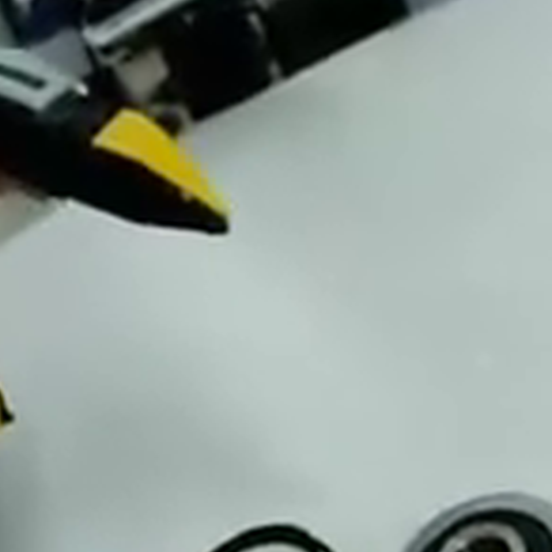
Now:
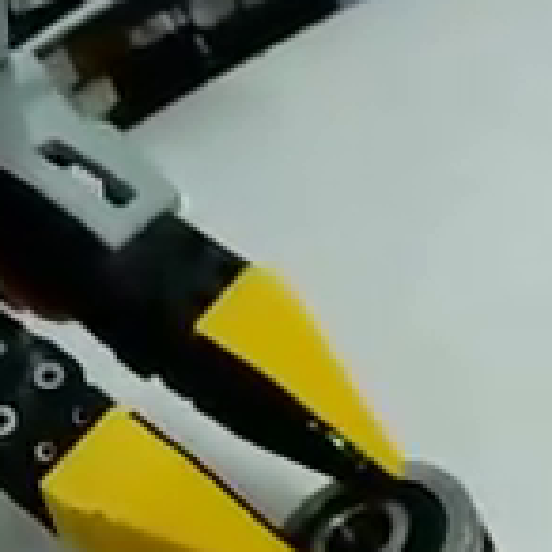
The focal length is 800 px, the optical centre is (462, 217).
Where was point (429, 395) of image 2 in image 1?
[517, 416]
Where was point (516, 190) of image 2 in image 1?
out of view
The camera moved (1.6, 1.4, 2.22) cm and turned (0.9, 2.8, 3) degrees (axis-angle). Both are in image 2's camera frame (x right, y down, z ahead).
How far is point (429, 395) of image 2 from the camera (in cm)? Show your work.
Match in image 1: (517, 416)
Lens distortion: small
With the camera's turn undone = (517, 416) rotated by (-0.9, -2.8, -3) degrees = (489, 427)
Shift in x = 489 - 429 = 60 px
Pixels from centre = 489 - 462 = 27 px
Depth = (focal length * move right - pixels from centre * move ahead) / shift = (800 * 1.6 - 27 * 2.22) / 60 = (1280 - 59.94) / 60 = 1220.06 / 60 = 20.3 cm
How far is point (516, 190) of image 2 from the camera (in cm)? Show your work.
Match in image 1: out of view, so can't triangulate
Depth ~ 27.5 cm
